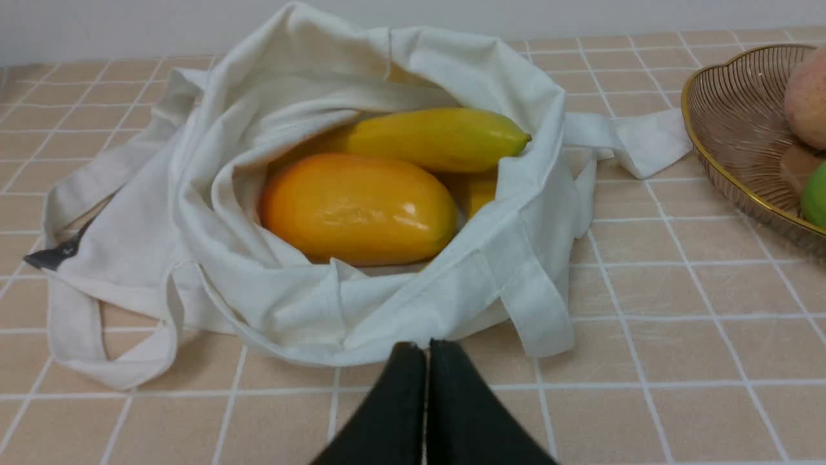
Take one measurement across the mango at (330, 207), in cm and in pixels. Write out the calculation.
Actual size ≈ 9.9 cm
Opposite edges: (260, 201), (457, 219)
Size in pixels = √((457 − 260)² + (219 − 201)²) = 198 px
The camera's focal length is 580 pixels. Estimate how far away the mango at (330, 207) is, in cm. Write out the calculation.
Depth = focal length × actual size / size in pixels = 580 × 9.9 / 198 = 29.0 cm
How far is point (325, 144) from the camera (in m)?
0.31
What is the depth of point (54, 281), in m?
0.31
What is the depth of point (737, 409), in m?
0.25
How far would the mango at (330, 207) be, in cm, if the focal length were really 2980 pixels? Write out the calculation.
Depth = focal length × actual size / size in pixels = 2980 × 9.9 / 198 = 149.0 cm
